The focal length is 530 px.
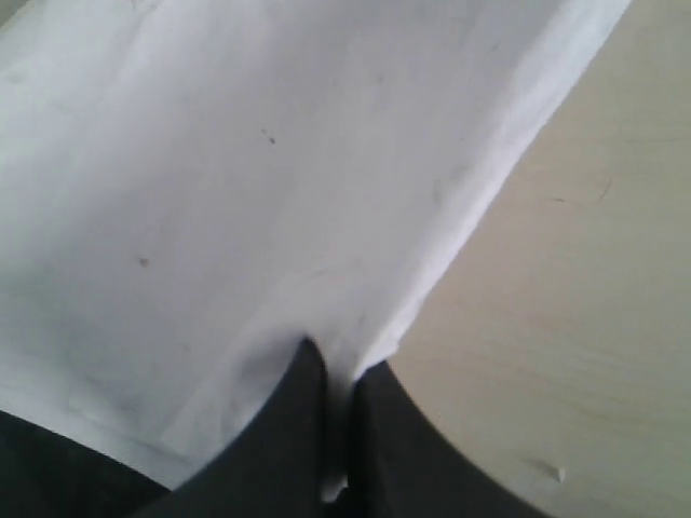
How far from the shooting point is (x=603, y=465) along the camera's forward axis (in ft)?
0.953

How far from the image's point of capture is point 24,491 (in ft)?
1.606

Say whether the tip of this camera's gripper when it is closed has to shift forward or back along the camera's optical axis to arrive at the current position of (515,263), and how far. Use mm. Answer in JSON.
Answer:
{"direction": "forward", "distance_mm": 196}

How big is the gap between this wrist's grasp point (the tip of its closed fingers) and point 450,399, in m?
0.219

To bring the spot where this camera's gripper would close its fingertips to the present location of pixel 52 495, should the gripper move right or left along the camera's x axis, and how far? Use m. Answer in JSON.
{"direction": "left", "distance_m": 0.271}

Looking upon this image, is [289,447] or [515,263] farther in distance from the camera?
[515,263]

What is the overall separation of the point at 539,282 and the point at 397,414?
250 millimetres

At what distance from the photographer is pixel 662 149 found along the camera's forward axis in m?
0.296

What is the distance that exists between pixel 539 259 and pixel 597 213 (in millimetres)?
41

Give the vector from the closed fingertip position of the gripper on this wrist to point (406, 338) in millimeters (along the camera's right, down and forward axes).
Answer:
(40, 29, 210)

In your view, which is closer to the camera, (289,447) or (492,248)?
(289,447)

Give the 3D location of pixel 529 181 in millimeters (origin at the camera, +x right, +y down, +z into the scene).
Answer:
(111, -35, 317)

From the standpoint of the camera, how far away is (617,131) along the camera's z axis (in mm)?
304

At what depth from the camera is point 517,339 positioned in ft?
1.025

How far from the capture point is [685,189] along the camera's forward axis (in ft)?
0.954

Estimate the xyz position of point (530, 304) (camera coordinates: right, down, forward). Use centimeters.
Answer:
(11.0, 3.8, 31.2)

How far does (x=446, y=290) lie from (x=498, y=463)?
0.102 m

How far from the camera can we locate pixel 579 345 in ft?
0.988

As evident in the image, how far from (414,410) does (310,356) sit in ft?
0.089

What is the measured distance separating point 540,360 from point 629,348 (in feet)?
0.153

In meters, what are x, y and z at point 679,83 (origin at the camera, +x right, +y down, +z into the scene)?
(0.186, -0.086, 0.296)

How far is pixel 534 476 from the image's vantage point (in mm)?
302

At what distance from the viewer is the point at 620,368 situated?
0.959 feet

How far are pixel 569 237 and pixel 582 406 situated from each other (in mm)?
94
